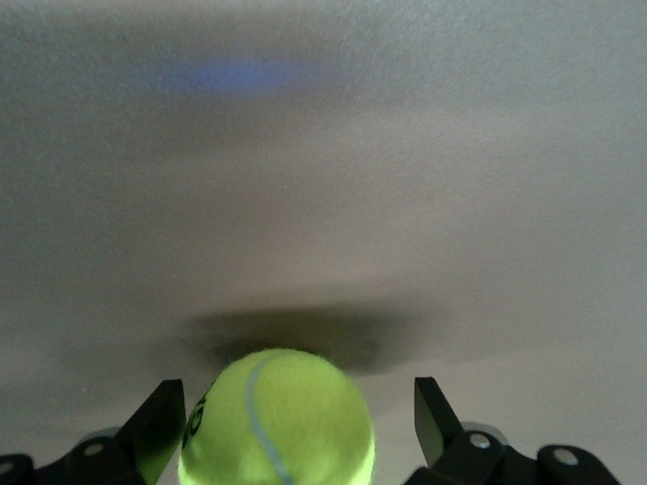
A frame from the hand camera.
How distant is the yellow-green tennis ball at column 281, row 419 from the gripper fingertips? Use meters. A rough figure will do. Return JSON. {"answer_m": 0.05}
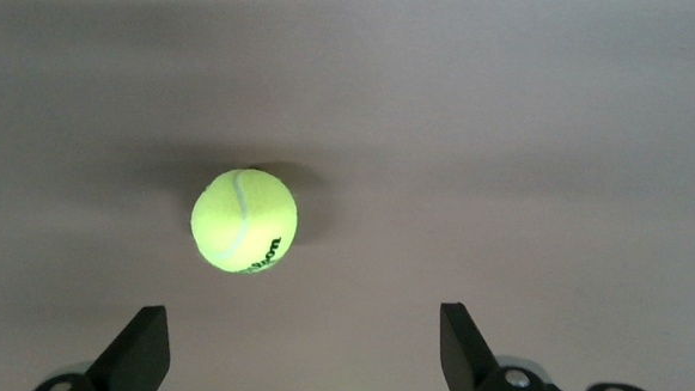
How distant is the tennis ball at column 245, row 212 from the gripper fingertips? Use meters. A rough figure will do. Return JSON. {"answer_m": 0.12}
